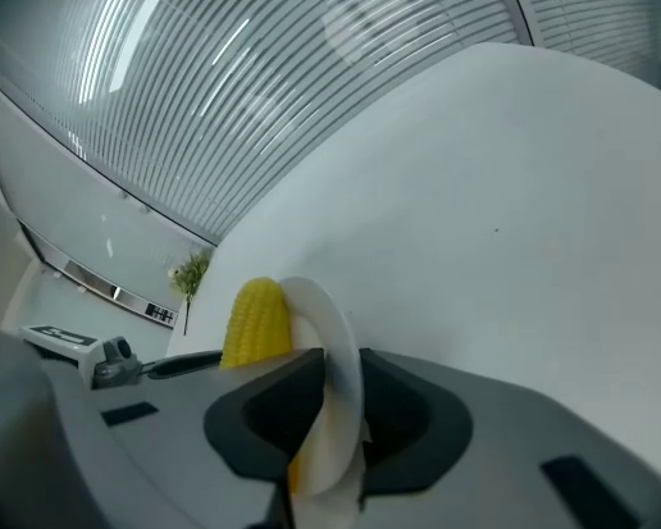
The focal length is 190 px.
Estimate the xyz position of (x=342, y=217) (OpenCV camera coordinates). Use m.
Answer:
(0.013, -0.049, 0.197)

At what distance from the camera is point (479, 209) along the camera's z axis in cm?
10.1

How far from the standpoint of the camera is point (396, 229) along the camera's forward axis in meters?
0.141

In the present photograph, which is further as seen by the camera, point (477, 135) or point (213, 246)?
point (213, 246)

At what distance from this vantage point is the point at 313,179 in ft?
1.008

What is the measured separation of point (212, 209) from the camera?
22.59 inches

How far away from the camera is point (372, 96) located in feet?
1.081

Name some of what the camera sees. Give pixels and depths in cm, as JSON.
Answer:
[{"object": "corn", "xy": [255, 314], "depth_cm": 12.1}]

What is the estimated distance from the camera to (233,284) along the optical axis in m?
0.326

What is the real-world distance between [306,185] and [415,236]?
24.2cm

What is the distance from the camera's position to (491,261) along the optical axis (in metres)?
0.085

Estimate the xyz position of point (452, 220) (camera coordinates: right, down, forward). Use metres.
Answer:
(0.080, -0.028, 0.112)

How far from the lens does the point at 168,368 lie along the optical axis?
142 millimetres

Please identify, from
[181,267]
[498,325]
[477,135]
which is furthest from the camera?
[181,267]

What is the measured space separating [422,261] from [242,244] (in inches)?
15.14

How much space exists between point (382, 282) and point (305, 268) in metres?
0.093

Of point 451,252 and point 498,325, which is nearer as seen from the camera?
point 498,325

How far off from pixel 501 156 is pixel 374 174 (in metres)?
0.124
